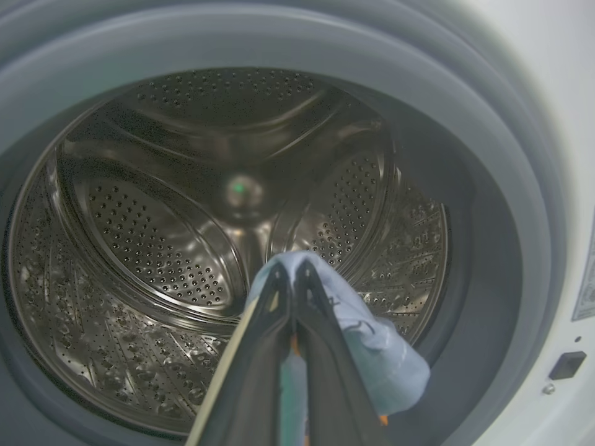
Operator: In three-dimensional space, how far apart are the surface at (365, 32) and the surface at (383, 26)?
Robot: 0.8 centimeters
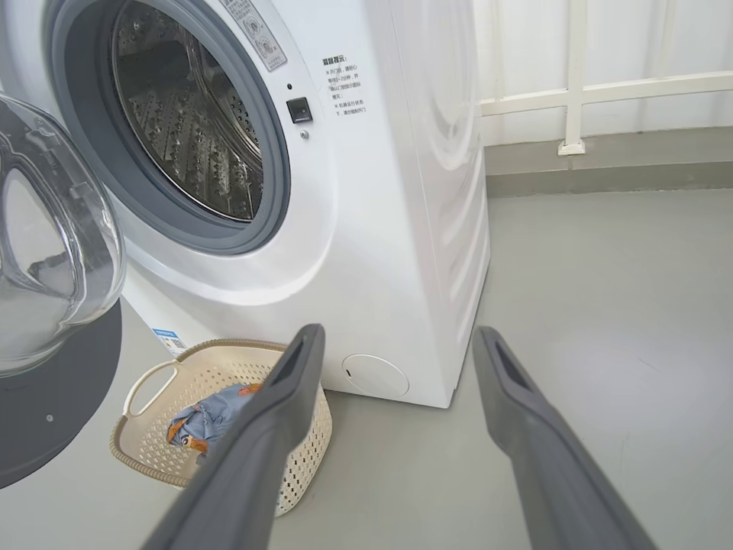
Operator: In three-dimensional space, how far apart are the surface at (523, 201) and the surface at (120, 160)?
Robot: 94.5 centimeters
